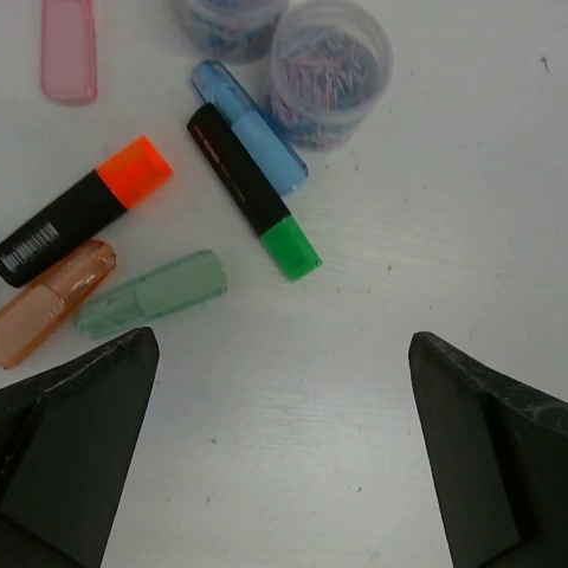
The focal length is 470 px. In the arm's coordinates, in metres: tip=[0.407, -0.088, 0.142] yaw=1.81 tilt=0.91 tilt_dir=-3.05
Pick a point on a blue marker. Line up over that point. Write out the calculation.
Blue marker: pixel (213, 82)
Where the gripper would land: (251, 318)
Error right in the image ≈ -0.023 m
Error up in the image ≈ 0.128 m
Image right, in the arm's axes = (cos(yaw), sin(yaw)) = (cos(1.81), sin(1.81)) = (-0.237, 0.972)
Image up, in the arm's axes = (-sin(yaw), cos(yaw)) = (-0.972, -0.237)
Move = error right × image right + error up × image up = -0.023 × (-0.237, 0.972) + 0.128 × (-0.972, -0.237) = (-0.119, -0.053) m
Target = tip + move = (0.407, -0.088) + (-0.119, -0.053) = (0.288, -0.141) m
Length of the move = √((-0.119)² + (-0.053)²) = 0.130 m
Lined up before moving (within 0.02 m)? 0.130 ≥ 0.02, so no
